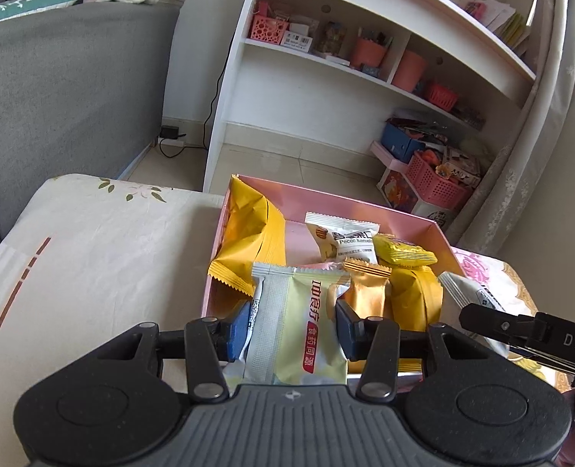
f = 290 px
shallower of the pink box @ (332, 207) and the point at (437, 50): pink box @ (332, 207)
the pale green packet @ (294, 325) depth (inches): 5.3
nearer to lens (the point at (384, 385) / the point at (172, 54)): point at (384, 385)
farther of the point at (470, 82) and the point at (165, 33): point at (470, 82)
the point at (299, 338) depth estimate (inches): 5.1
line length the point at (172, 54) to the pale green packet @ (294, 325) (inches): 40.0
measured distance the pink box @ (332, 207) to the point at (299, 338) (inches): 7.7
